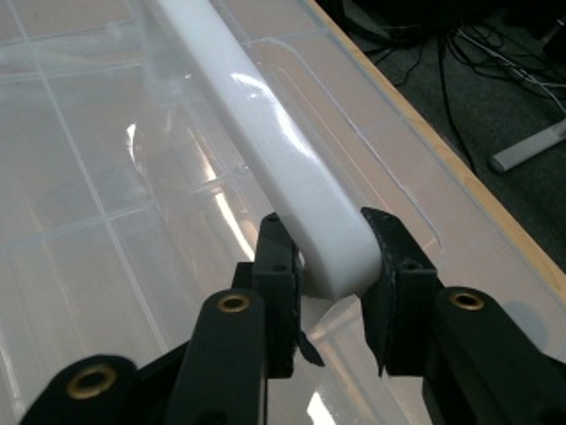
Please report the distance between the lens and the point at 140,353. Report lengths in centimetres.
roughly 27.2 cm
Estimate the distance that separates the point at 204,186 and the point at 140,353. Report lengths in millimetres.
roughly 143 mm
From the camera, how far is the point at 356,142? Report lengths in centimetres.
roughly 39.7 cm
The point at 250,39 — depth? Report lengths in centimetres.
roughly 44.7 cm
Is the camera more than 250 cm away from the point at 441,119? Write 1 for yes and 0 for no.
0
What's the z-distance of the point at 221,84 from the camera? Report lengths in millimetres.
roughly 110 mm
